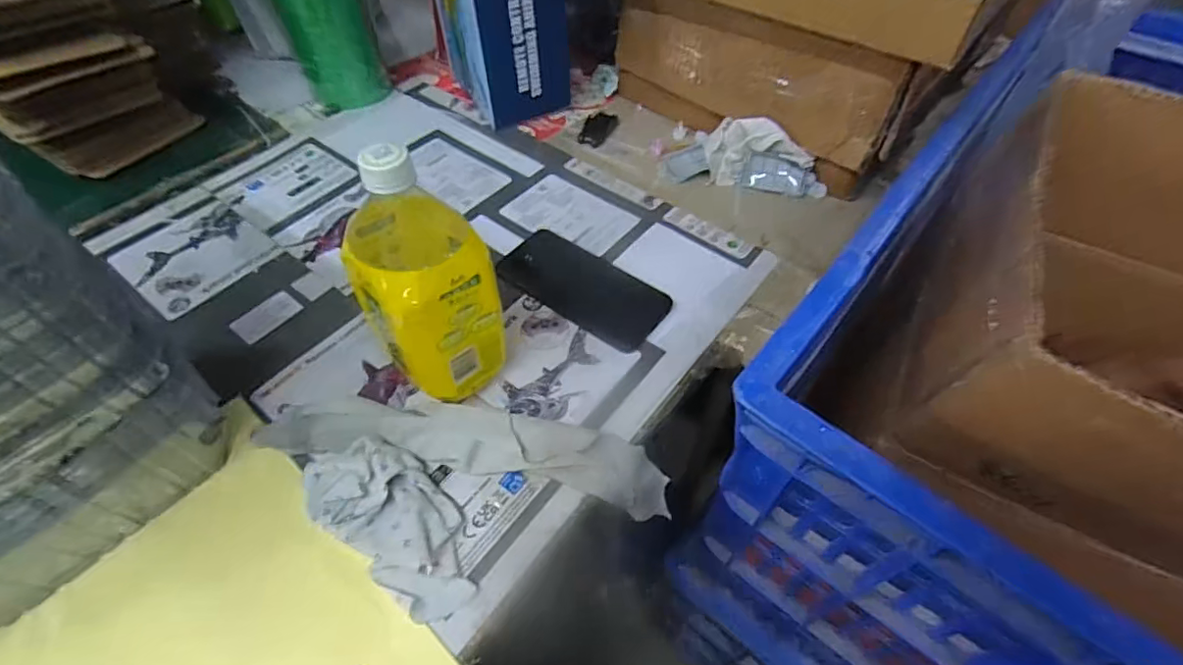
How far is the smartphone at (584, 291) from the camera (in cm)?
52.1
